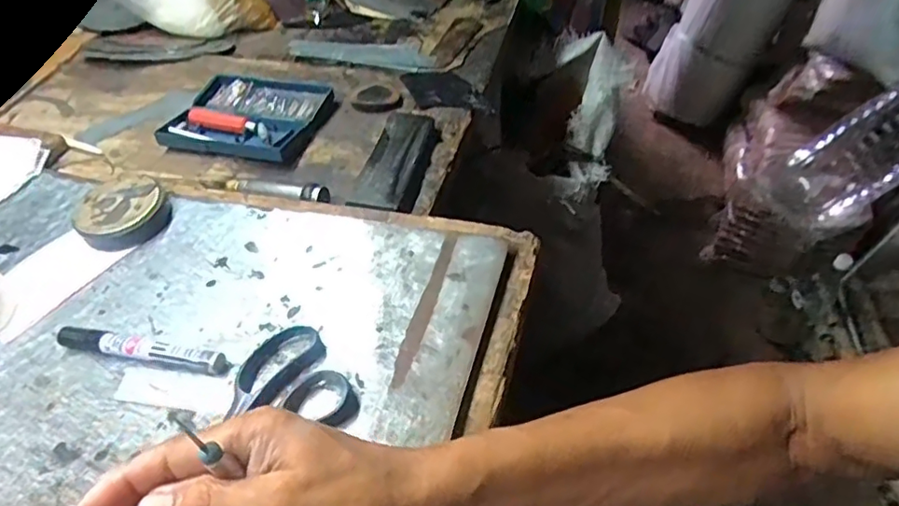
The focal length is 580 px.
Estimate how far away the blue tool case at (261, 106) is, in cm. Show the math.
Opposite edges: (156, 129), (305, 147)
True span ~ 16.9 cm
Span in the image = sqrt((305 - 156)**2 + (147 - 129)**2) = 150 px
Distance = focal length * true span / span in the image = 580 * 16.9 / 150 = 65.3 cm
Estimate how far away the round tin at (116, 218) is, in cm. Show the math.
Opposite edges: (72, 214), (172, 214)
True span ~ 8.9 cm
Span in the image = 172 - 72 = 100 px
Distance = focal length * true span / span in the image = 580 * 8.9 / 100 = 51.6 cm
